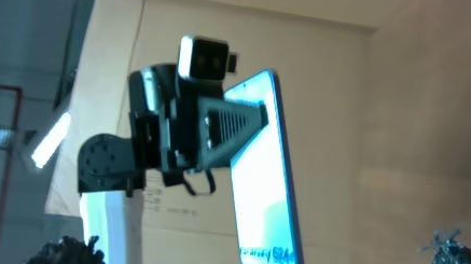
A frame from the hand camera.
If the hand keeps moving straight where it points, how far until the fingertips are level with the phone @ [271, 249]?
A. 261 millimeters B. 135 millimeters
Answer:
B
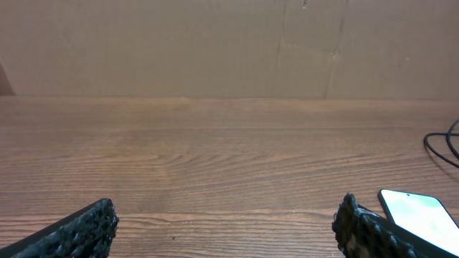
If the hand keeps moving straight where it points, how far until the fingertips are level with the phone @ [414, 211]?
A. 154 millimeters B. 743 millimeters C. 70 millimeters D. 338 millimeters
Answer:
A
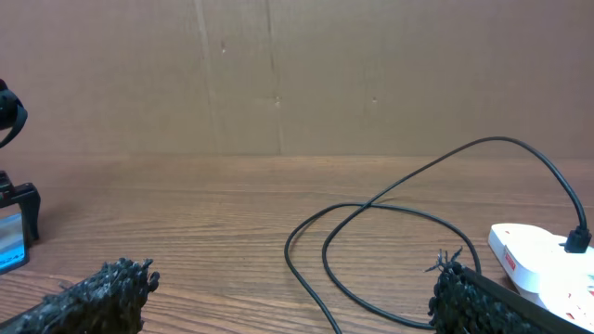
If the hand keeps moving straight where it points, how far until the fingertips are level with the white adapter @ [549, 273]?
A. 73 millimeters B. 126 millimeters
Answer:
B
